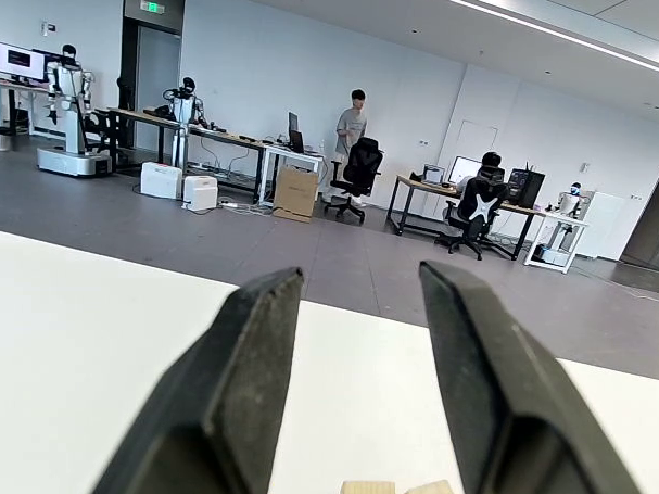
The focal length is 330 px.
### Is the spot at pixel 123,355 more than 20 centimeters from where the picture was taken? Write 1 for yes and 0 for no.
1

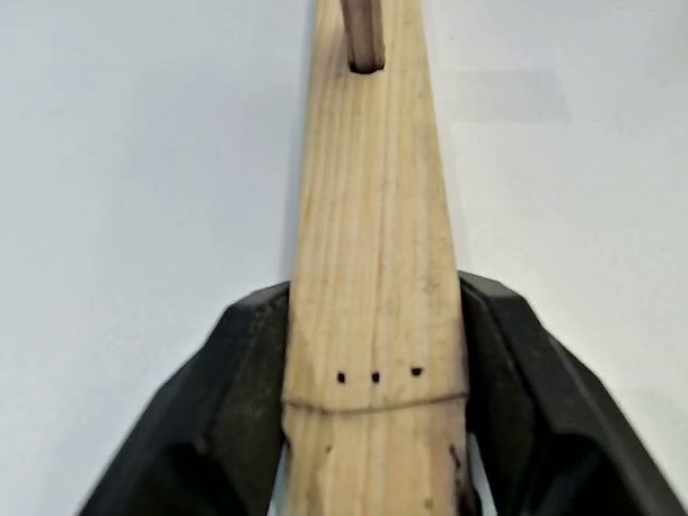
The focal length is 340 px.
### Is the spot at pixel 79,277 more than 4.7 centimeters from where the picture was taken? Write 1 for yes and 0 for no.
1

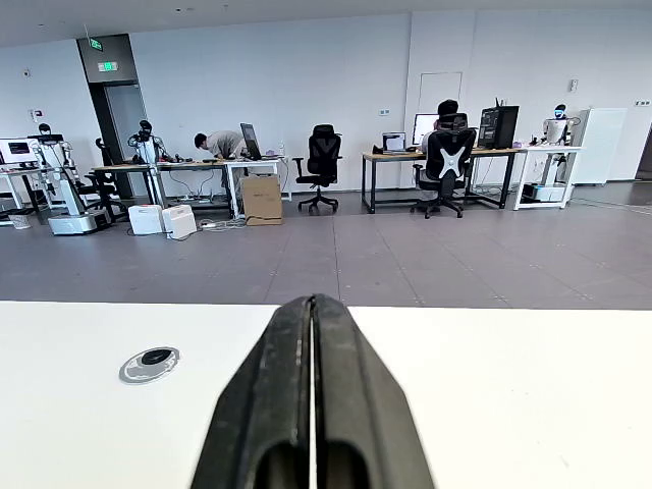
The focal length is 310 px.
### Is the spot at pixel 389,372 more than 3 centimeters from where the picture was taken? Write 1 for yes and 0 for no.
1

